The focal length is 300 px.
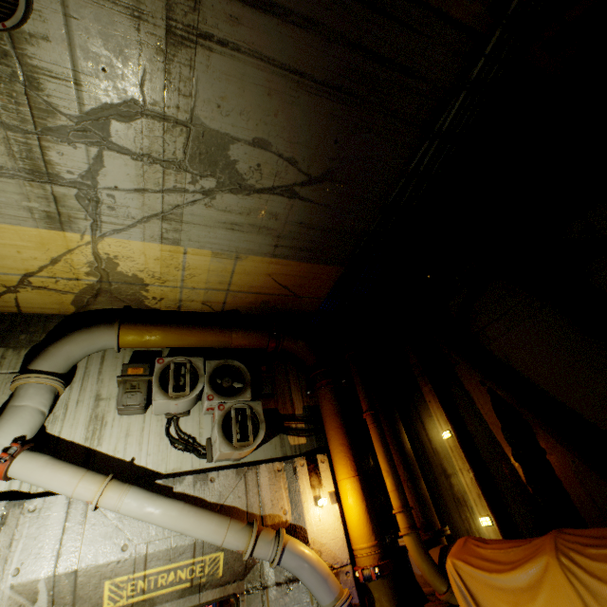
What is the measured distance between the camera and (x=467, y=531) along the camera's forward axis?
5293mm

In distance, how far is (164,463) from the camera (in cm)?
494

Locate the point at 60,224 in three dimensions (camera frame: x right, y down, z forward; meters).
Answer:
(-3.47, -1.13, 4.33)

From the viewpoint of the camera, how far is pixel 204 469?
200 inches

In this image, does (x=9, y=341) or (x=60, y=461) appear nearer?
(x=60, y=461)

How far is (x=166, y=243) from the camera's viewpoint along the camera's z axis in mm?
4945

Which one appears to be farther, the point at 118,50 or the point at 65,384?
the point at 65,384

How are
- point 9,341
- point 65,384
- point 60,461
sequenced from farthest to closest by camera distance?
point 9,341
point 65,384
point 60,461

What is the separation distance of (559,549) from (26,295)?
8.10 metres

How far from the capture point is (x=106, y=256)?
4922 millimetres

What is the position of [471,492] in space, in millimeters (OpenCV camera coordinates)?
(2916, 3278, 5258)

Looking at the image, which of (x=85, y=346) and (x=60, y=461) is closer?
(x=60, y=461)

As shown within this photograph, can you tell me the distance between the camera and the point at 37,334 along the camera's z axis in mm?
5457

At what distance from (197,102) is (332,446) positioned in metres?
5.65

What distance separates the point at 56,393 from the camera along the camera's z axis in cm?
462

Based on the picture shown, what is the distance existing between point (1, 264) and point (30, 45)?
328 cm

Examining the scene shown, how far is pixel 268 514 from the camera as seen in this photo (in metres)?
4.77

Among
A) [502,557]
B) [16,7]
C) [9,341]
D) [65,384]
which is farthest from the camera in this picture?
[9,341]

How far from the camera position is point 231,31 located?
3.06 metres

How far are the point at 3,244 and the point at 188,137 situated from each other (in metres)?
3.23

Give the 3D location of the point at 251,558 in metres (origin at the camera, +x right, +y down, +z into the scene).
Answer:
(-0.79, 3.88, 4.62)

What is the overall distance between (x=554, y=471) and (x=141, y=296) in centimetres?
718

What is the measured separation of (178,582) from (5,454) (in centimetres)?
284
